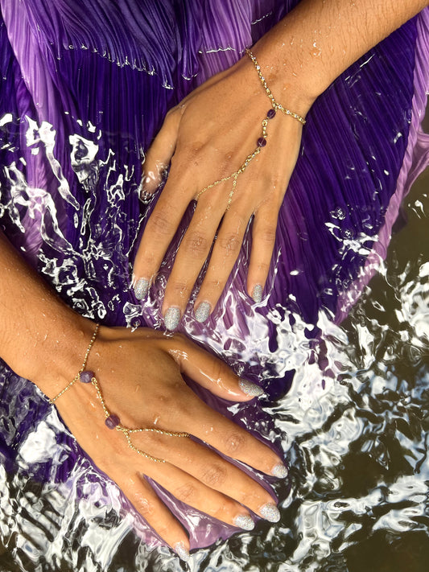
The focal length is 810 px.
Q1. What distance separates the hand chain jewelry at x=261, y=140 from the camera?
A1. ~51.5 centimetres

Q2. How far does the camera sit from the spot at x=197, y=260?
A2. ~50.7 centimetres

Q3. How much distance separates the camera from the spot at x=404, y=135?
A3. ~52.8 centimetres

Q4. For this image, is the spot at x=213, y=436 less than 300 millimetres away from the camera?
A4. No

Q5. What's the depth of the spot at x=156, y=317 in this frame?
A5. ~52.0 centimetres

